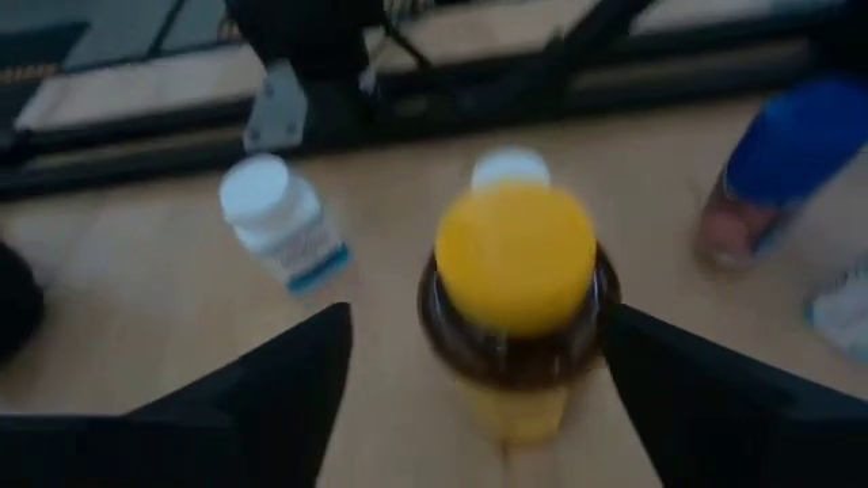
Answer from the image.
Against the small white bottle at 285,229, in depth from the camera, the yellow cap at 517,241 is closer.
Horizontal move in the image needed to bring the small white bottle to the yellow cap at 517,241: right.
